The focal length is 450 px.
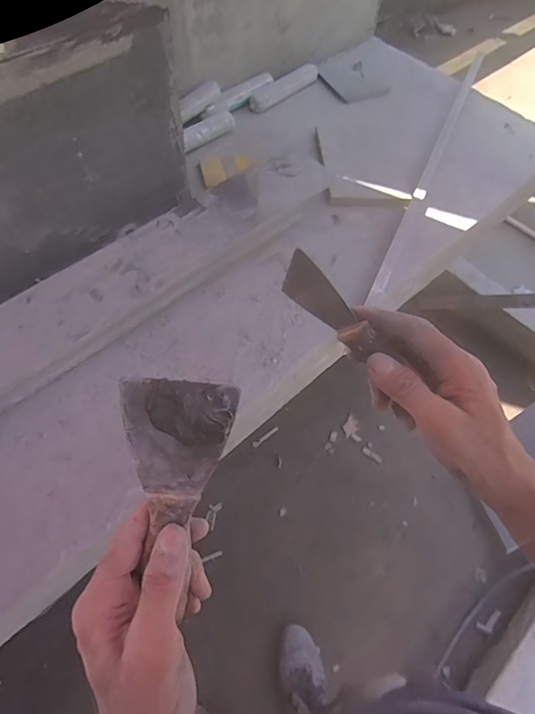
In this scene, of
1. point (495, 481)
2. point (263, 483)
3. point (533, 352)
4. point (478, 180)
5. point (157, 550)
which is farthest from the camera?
point (533, 352)

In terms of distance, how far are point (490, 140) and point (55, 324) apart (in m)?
1.277

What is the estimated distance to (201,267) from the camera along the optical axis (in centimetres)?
89.5

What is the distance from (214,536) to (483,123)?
58.99 inches

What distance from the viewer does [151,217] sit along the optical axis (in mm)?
940

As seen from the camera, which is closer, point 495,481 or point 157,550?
point 157,550

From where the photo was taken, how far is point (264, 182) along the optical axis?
100.1cm

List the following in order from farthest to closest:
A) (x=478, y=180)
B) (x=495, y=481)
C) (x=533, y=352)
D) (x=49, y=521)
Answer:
1. (x=533, y=352)
2. (x=478, y=180)
3. (x=49, y=521)
4. (x=495, y=481)

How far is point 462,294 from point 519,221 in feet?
2.578

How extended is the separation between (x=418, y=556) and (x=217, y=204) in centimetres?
123.5

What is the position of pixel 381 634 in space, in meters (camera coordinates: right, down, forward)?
(0.350, 0.850, 1.370)

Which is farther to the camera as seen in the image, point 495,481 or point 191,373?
point 191,373

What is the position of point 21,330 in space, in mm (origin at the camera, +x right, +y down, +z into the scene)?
(-425, -45, 773)

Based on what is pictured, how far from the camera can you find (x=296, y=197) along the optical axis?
0.992 m

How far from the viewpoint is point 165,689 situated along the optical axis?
0.246 metres

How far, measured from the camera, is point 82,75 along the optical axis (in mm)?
671

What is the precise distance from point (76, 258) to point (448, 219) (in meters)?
0.875

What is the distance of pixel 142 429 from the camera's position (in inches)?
11.05

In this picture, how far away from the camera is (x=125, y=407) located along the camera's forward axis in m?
0.274

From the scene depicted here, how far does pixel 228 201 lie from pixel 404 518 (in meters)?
1.146

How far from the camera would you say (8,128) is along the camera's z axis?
2.106 ft

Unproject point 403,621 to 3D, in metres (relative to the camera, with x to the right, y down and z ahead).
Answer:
(0.423, 0.822, 1.388)

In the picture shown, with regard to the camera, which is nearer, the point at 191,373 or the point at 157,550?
the point at 157,550
